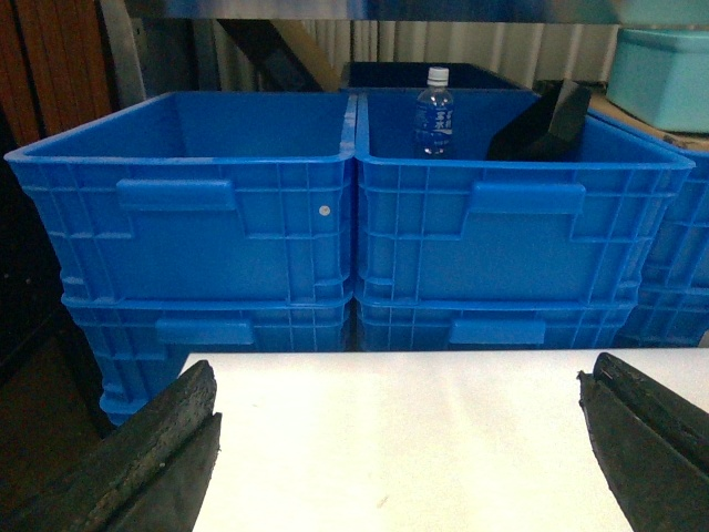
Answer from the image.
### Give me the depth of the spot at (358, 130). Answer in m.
0.499

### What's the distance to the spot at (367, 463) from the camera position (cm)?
36.9

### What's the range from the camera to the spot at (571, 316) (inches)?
19.3

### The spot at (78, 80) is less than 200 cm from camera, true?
Yes.

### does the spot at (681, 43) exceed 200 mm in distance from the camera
Yes.

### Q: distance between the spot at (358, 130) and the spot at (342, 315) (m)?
0.207

